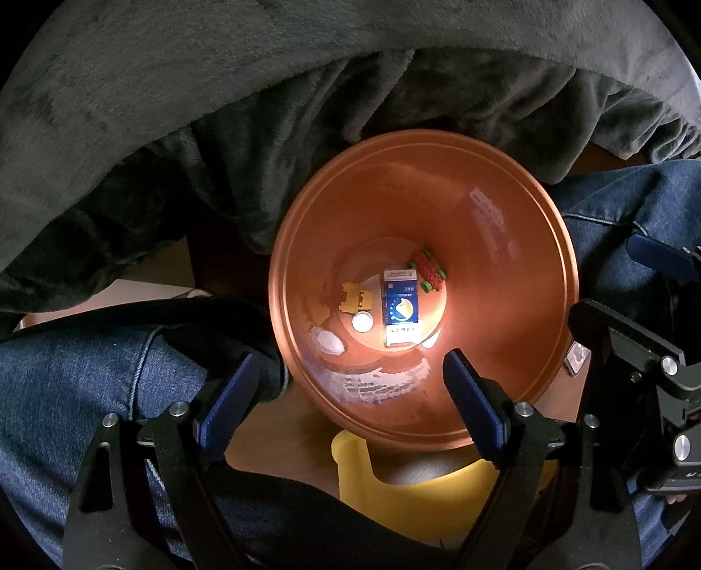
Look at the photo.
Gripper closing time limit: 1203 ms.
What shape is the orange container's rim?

The rim is round.

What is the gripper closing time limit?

The gripper closing time limit is 1203 ms.

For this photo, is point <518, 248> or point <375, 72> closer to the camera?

point <375, 72>

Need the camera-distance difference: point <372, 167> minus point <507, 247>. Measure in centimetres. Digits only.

-3.9

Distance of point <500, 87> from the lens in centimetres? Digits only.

10.9

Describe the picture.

Looking down, an orange bowl-like container holds a few small items, including a blue and white box, between someone's jeans-clad legs, with grey fabric above, a yellow object below and black gripper parts at the edges.

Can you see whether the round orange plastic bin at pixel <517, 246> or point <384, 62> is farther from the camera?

round orange plastic bin at pixel <517, 246>

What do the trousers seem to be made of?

They seem to be made of blue denim.

